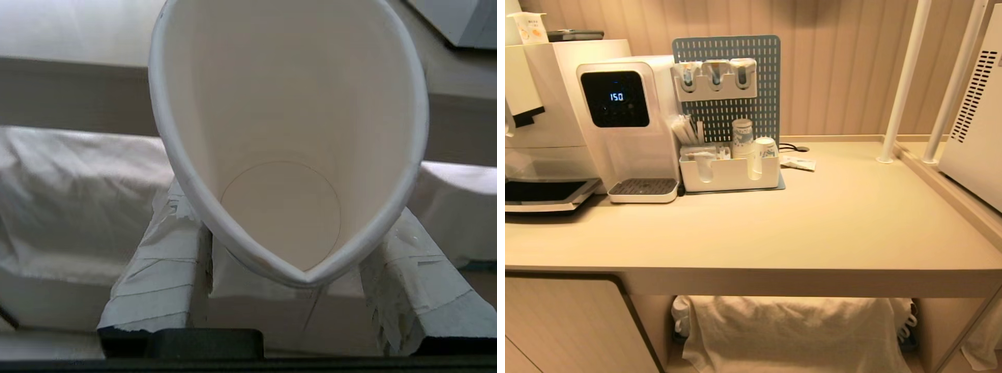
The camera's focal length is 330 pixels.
**Which sits in front relative to the camera, point <442, 51> or point <73, 154>? Tell me briefly.**
Point <442, 51> is closest.

**What's the range from the camera to point <424, 217>? Tell me briefly.**
I'd estimate 67 centimeters.

**Point <472, 55> is how far from the camera? Tell me briefly.**
That's 43 centimeters.

